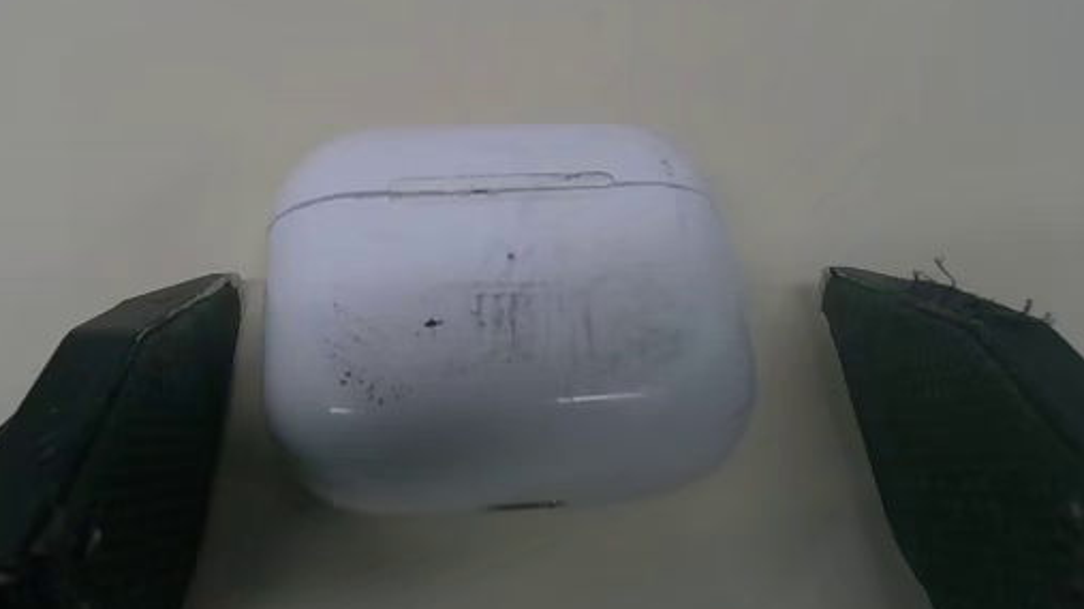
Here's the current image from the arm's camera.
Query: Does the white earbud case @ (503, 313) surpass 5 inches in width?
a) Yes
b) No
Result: b
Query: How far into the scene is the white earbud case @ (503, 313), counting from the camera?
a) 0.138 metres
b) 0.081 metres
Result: b
